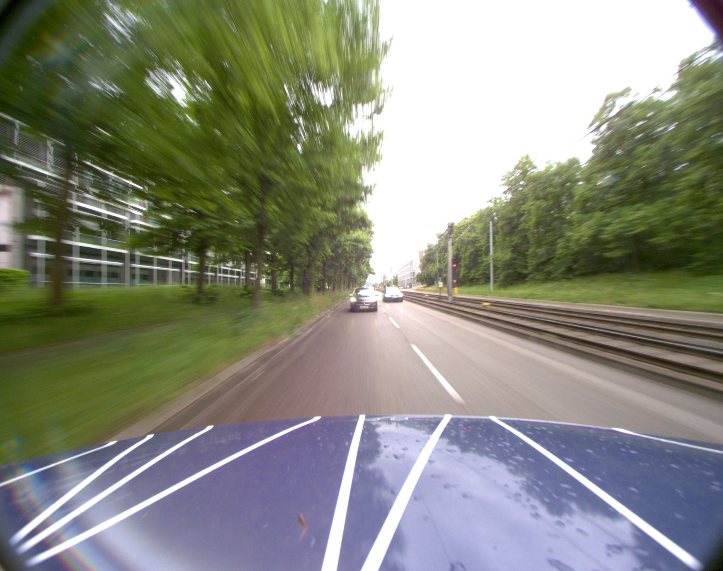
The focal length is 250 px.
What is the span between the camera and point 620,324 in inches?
392

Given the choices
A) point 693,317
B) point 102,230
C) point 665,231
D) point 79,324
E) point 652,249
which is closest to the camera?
point 79,324

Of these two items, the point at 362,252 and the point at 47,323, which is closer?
the point at 47,323

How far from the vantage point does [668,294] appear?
54.4 ft

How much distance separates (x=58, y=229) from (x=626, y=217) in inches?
1278

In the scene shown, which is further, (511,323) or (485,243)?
(485,243)

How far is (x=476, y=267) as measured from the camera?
4840 cm

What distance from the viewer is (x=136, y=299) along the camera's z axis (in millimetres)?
13182

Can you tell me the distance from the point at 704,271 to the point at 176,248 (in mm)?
35412

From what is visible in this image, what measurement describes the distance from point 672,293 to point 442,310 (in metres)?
15.7

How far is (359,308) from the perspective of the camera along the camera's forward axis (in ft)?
48.9

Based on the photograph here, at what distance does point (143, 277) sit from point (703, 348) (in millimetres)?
48196

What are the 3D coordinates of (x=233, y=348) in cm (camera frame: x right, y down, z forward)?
(-280, 130, 547)

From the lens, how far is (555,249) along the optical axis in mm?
29255

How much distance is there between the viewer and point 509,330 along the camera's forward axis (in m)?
8.89

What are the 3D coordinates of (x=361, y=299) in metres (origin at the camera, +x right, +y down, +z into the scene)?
(-0.12, 0.70, 15.52)

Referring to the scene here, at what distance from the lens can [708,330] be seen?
8.06 meters

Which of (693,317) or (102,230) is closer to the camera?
(102,230)

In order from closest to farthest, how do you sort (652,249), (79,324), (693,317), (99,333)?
(99,333), (79,324), (693,317), (652,249)

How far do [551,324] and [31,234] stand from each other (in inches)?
755

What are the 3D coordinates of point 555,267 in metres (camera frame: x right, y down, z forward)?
(22.04, -2.33, 29.02)

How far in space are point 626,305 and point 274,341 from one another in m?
23.7

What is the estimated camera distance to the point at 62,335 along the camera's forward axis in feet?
22.5
